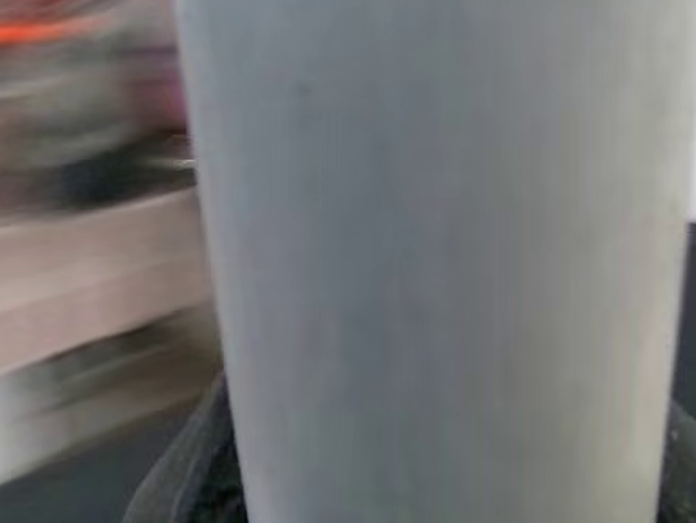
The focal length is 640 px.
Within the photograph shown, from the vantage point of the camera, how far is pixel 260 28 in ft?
0.161

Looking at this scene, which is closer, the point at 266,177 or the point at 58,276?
the point at 266,177

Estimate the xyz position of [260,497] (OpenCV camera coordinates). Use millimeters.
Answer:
(-8, 22, 58)

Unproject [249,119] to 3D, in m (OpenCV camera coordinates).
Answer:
(-0.008, -0.011, 0.052)

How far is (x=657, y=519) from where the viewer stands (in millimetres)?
60

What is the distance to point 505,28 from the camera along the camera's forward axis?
4.6 cm

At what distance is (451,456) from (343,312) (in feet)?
0.054

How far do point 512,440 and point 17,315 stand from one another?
3.025 feet

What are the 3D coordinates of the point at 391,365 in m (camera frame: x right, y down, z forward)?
(0.004, 0.009, 0.055)

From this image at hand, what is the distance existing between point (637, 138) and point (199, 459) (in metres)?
0.051

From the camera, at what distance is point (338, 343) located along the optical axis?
0.055 m

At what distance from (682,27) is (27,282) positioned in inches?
36.13

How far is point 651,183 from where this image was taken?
0.172 ft

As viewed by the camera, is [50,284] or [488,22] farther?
[50,284]

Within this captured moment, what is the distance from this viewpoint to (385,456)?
0.056m

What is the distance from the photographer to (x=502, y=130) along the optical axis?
4.8cm

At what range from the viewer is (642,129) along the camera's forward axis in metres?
0.050

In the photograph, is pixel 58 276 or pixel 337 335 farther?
pixel 58 276

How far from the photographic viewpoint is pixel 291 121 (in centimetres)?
5.0
